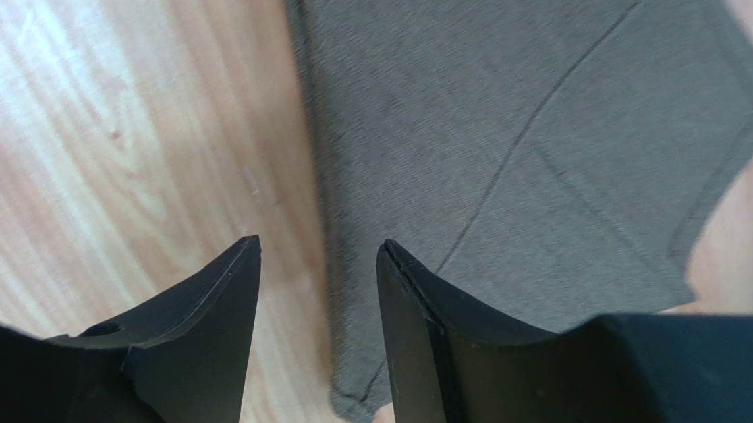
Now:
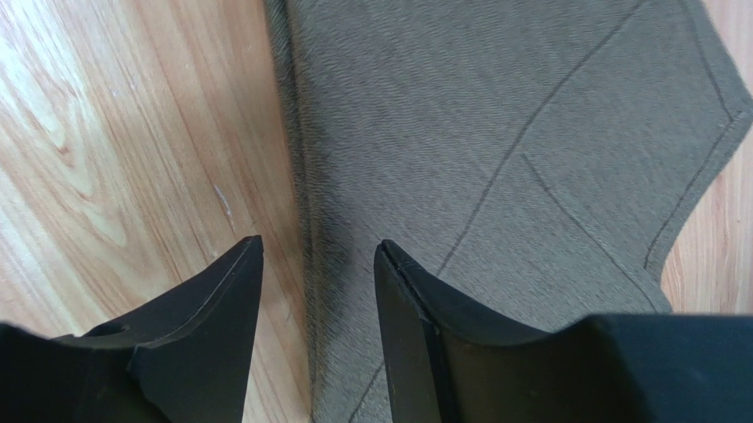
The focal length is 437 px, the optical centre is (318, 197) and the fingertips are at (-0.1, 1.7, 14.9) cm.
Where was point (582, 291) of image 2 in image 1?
[599, 275]
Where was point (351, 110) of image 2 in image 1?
[362, 97]
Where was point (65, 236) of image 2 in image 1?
[116, 209]
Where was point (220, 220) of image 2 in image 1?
[247, 198]
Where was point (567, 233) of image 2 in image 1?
[581, 218]
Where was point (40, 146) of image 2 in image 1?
[96, 132]
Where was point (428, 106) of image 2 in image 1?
[435, 95]
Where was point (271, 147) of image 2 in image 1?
[292, 132]
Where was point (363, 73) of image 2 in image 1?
[372, 63]
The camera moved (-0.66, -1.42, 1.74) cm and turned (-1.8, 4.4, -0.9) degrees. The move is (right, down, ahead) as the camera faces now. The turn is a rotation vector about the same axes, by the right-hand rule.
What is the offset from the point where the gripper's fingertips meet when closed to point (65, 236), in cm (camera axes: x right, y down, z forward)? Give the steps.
Match in image 1: (116, 209)
Lens distortion: small
Without the rotation = (116, 209) rotated by (1.8, -4.4, 0.9) degrees = (74, 192)
Parallax in y = 192 - 236 = -44 px
Pixels from centre = 192 - 197 = -5 px
Depth = (focal length * move down - pixels from centre * move ahead) / parallax = (437 * (-1.42) - (-5) * 1.74) / (-44) = (-620.54 - (-8.7)) / (-44) = -611.84 / (-44) = 13.9 cm
Right of the camera = (x - centre x) * depth / focal length = (65 - 318) * 13.9 / 437 = -8.0 cm
Down from the camera = (y - centre y) * depth / focal length = (236 - 197) * 13.9 / 437 = 1.2 cm
From the fingertips = (right, down, depth) - fingertips = (-8.0, 1.2, 13.9) - (-0.1, 1.7, 14.9) = (-7.9, -0.5, -1.0) cm
Would closing now pinch that exact spot? no
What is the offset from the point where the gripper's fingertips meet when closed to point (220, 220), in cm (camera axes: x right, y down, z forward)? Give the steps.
Match in image 1: (247, 198)
Lens distortion: small
Without the rotation = (247, 198) rotated by (1.8, -4.4, 0.9) degrees = (212, 183)
Parallax in y = 183 - 220 = -37 px
Pixels from centre = 183 - 197 = -14 px
Depth = (focal length * move down - pixels from centre * move ahead) / parallax = (437 * (-1.42) - (-14) * 1.74) / (-37) = (-620.54 - (-24.36)) / (-37) = -596.18 / (-37) = 16.1 cm
Right of the camera = (x - centre x) * depth / focal length = (220 - 318) * 16.1 / 437 = -3.6 cm
Down from the camera = (y - centre y) * depth / focal length = (220 - 197) * 16.1 / 437 = 0.8 cm
From the fingertips = (right, down, depth) - fingertips = (-3.6, 0.8, 16.1) - (-0.1, 1.7, 14.9) = (-3.5, -0.9, 1.2) cm
Would closing now pinch that exact spot? maybe
